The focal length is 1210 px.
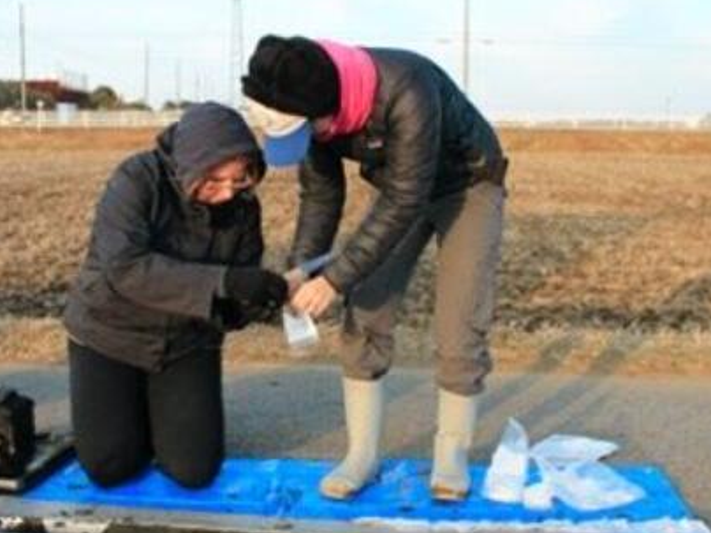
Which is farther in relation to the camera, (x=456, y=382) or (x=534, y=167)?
(x=534, y=167)

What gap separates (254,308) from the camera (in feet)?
13.5

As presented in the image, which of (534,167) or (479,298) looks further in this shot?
(534,167)

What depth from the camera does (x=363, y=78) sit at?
389 cm

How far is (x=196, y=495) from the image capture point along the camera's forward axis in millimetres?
4273

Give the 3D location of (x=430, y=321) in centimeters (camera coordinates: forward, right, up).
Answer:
(863, 53, -39)

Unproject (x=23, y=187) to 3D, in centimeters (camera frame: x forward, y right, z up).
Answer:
(2383, -657, 157)

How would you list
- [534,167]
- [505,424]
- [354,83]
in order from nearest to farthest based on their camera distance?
[354,83] → [505,424] → [534,167]

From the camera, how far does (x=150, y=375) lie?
449cm

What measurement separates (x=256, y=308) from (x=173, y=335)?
0.47 m

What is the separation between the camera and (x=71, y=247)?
13155 millimetres

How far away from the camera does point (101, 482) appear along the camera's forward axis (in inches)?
170

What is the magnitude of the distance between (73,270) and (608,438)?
716cm

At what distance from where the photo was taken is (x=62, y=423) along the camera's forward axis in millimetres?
5267

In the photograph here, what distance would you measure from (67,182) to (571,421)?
69.3ft

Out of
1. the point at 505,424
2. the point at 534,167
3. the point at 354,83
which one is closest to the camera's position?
the point at 354,83

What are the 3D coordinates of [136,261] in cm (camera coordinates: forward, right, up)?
(409, -74, 2)

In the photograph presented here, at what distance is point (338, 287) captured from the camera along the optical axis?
4007 mm

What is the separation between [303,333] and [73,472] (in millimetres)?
1117

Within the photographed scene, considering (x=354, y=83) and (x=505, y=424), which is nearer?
(x=354, y=83)

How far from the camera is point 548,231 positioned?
15582 millimetres

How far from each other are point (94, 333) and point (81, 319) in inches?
3.1

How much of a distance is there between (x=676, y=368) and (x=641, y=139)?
40.9m
